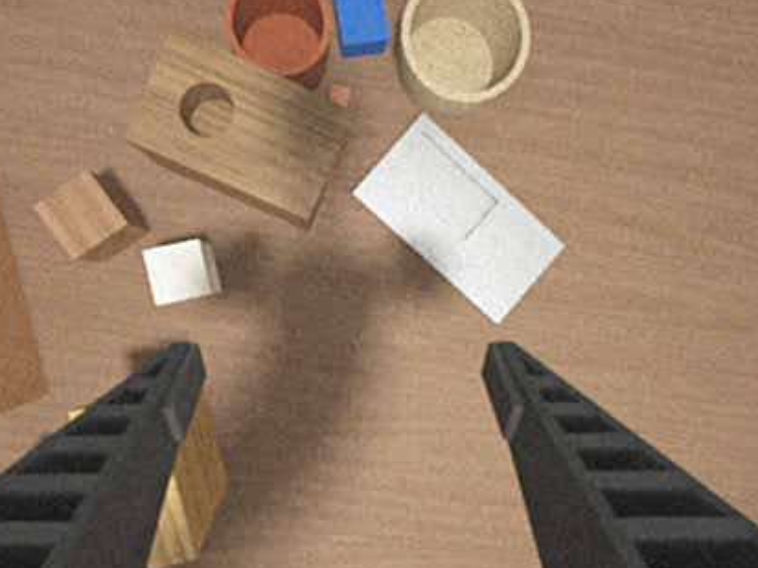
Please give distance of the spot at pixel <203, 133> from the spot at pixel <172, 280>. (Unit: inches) 3.7
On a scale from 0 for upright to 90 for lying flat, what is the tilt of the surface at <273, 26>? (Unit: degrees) 89
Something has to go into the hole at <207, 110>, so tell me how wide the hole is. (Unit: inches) 1.2
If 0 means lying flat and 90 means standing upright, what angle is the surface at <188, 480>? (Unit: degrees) 90
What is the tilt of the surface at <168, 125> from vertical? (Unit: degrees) 90
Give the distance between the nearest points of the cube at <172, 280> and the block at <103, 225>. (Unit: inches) 0.7
